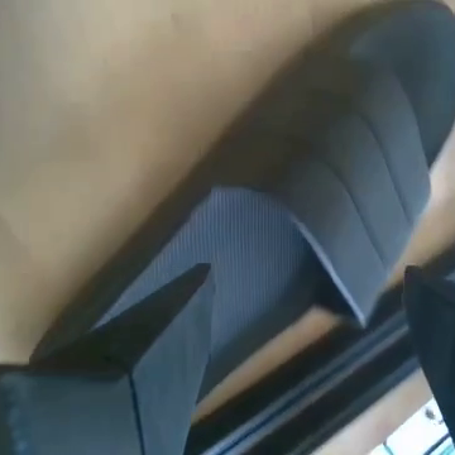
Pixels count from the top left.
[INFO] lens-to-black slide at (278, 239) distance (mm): 191
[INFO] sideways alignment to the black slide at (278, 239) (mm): 6 left
